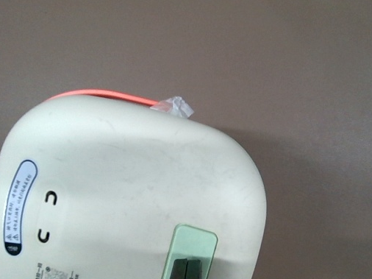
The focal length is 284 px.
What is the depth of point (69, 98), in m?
0.17
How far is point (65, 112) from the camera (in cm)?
16.9
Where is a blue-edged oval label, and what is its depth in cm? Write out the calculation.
Location: (19, 206)
Edge pixels: (8, 252), (27, 159)
Apparent size = √((27 − 8)² + (252 − 159)²) = 95 px
True size ≈ 6.2 cm
Distance = focal length × true size / apparent size = 284 × 6.2 / 95 = 18.5 cm
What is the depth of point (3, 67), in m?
0.38
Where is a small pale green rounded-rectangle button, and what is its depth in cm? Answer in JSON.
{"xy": [190, 249], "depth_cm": 16.0}
